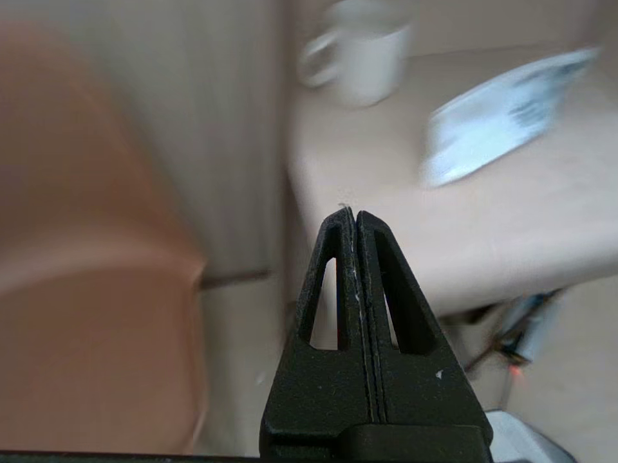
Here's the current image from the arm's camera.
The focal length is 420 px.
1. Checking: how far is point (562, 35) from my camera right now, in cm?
about 60.9 cm
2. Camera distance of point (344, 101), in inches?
about 20.5 in
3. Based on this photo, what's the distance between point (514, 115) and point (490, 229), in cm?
about 13.2 cm
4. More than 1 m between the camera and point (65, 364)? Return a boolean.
false
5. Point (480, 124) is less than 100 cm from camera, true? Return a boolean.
true
